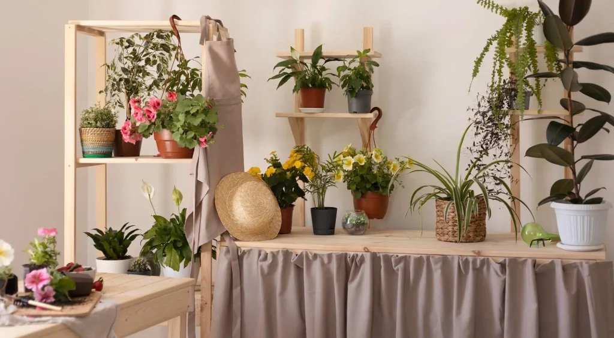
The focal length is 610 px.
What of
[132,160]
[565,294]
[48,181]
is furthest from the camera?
[48,181]

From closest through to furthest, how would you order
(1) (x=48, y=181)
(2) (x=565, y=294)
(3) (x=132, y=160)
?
1. (2) (x=565, y=294)
2. (3) (x=132, y=160)
3. (1) (x=48, y=181)

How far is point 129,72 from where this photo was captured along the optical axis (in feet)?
9.20

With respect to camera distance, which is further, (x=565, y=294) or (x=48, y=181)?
(x=48, y=181)

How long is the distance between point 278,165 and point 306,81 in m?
0.43

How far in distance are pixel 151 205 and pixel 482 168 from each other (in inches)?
67.6

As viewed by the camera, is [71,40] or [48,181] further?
[48,181]

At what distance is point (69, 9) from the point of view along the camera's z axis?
10.8ft

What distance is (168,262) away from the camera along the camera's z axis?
2.66 m

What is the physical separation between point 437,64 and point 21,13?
2031 millimetres

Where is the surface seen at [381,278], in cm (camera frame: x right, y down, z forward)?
(29, 43, 239)

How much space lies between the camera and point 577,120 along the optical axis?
2824 mm

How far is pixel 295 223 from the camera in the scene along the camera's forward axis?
3119 mm

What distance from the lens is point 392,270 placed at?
2.40 metres

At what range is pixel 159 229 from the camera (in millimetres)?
2697

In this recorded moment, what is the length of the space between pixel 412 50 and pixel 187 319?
5.47 ft

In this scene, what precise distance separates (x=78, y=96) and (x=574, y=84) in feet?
8.38

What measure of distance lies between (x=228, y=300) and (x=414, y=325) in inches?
30.2

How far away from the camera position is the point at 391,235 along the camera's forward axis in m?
2.72

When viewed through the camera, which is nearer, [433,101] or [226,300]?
[226,300]

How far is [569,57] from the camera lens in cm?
245

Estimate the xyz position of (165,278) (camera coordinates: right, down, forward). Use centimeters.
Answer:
(-52, 40, 224)

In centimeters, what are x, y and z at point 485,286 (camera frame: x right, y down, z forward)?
(67, 44, 231)
